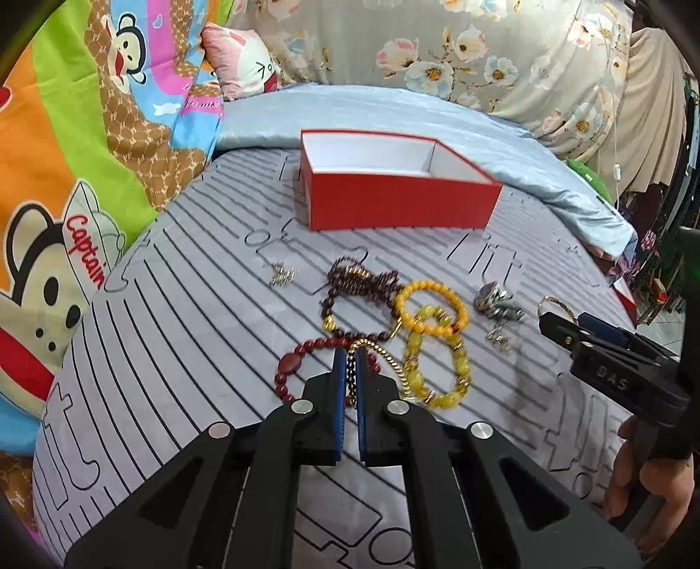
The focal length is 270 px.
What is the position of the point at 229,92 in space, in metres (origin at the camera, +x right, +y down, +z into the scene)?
(-0.414, -0.656, 0.679)

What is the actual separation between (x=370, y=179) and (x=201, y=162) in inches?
13.22

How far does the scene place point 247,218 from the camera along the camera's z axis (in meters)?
0.277

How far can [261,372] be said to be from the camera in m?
0.164

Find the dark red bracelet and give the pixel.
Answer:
(302, 363)

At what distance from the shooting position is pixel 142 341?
0.160 meters

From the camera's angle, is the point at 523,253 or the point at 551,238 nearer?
the point at 523,253

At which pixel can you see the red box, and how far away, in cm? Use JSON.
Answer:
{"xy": [394, 206], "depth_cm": 26.8}

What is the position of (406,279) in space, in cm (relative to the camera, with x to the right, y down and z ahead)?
(5.0, -0.4, 23.7)

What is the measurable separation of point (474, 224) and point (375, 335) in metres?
0.215

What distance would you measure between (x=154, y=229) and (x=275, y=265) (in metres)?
0.173

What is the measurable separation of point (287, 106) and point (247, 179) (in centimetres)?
43.3

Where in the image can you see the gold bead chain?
(385, 355)

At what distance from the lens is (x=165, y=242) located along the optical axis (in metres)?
0.237

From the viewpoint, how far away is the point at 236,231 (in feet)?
0.852

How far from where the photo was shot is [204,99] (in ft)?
1.565

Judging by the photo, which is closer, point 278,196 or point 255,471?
point 255,471

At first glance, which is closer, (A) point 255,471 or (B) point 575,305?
(A) point 255,471

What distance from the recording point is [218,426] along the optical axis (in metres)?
0.058

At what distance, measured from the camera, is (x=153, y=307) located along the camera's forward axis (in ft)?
0.599
